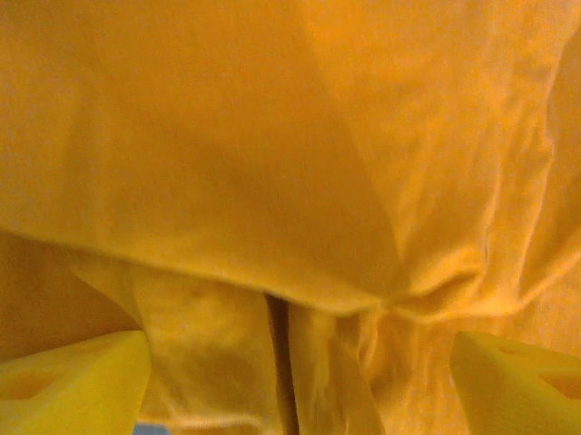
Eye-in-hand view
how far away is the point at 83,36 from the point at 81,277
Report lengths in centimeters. About 5.3cm
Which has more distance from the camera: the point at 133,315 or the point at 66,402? The point at 133,315
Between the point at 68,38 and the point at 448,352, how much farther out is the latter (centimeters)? About 5.9cm
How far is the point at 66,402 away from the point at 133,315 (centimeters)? About 2.4cm
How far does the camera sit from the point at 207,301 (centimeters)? About 8.7cm
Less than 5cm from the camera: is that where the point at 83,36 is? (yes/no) No
